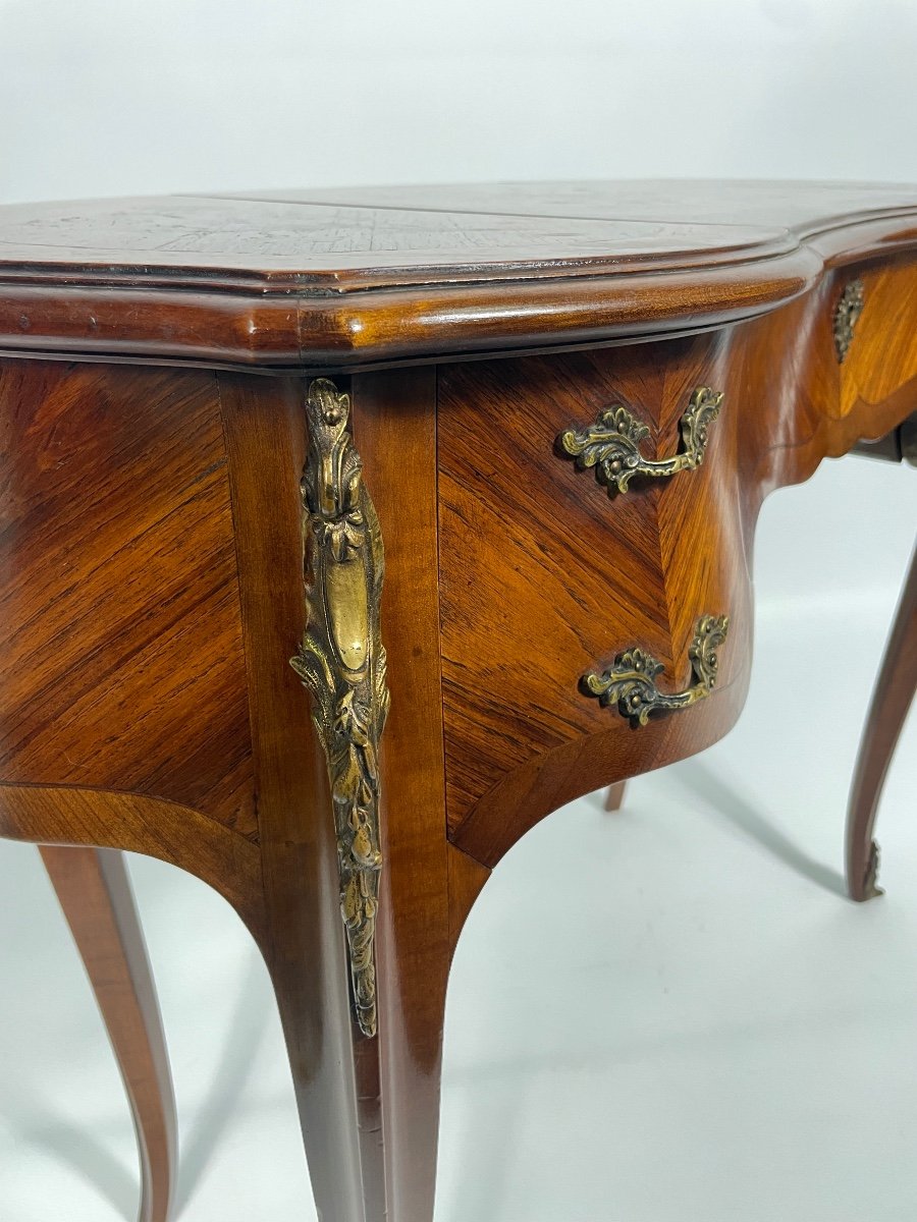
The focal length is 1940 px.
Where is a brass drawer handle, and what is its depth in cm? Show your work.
Pixel: (628, 436)
Opposite edges: (564, 453), (719, 413)
Apparent size = sqrt((719 - 564)**2 + (453 - 413)**2) = 160 px
Actual size ~ 6.8 cm
Distance = focal length * actual size / apparent size = 1940 * 6.8 / 160 = 82.5 cm
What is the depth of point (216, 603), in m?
0.789
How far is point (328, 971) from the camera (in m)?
0.846
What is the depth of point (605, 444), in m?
0.826
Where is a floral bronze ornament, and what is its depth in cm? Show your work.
Pixel: (344, 666)
Opposite edges: (325, 378), (369, 1033)
Apparent size = sqrt((369 - 325)**2 + (1033 - 378)**2) = 656 px
Actual size ~ 25.5 cm
Distance = focal length * actual size / apparent size = 1940 * 25.5 / 656 = 75.4 cm
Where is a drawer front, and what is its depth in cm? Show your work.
Pixel: (585, 572)
Opposite edges: (485, 854), (622, 348)
Apparent size = sqrt((622 - 485)**2 + (854 - 348)**2) = 524 px
Actual size ~ 22.8 cm
Distance = focal length * actual size / apparent size = 1940 * 22.8 / 524 = 84.4 cm
